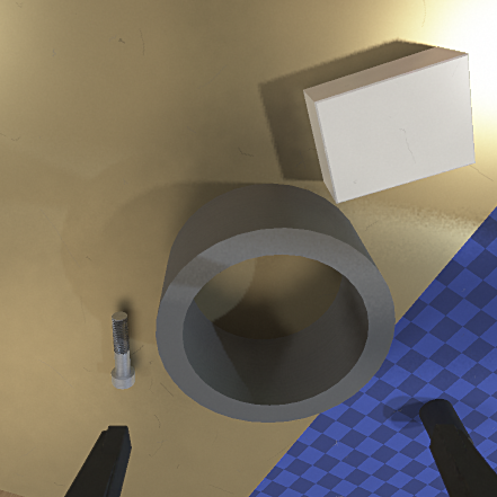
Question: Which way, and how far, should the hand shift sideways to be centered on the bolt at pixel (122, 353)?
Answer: Left by 7.2 cm.

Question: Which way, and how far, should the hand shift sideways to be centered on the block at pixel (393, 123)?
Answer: Right by 4.4 cm.

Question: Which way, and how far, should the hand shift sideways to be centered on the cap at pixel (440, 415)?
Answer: Right by 10.1 cm.

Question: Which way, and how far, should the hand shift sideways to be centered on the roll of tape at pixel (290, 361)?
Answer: Right by 1.3 cm.

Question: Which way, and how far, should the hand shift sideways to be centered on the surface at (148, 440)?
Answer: Left by 6.7 cm.

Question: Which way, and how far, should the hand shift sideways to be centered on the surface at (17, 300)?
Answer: Left by 12.3 cm.

